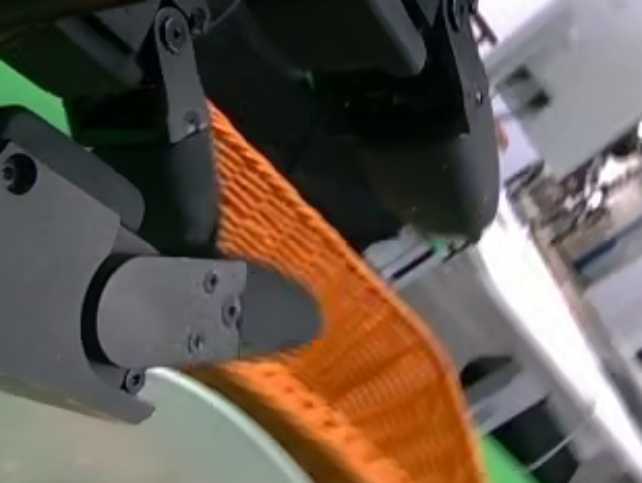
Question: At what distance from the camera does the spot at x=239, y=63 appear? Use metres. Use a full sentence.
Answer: Measured from the camera, the spot at x=239, y=63 is 0.942 m away.

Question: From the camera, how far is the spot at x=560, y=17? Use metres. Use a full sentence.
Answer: The distance from the camera to the spot at x=560, y=17 comes out to 1.514 m.

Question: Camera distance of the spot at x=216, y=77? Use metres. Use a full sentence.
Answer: The spot at x=216, y=77 has a depth from the camera of 0.947 m.

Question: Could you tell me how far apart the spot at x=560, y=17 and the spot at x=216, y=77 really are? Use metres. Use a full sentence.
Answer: A string stretched from the spot at x=560, y=17 to the spot at x=216, y=77 would measure 0.852 m.

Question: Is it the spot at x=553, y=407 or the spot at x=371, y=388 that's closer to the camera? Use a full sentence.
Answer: Between the spot at x=371, y=388 and the spot at x=553, y=407, the nearer to the camera turns out to be the spot at x=371, y=388.

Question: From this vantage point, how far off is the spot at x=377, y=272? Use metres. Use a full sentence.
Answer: From where the picture was taken, the spot at x=377, y=272 is about 1.127 m away.

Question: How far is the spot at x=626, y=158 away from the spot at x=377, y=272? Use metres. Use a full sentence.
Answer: The direct distance between the spot at x=626, y=158 and the spot at x=377, y=272 works out to 3.874 m.

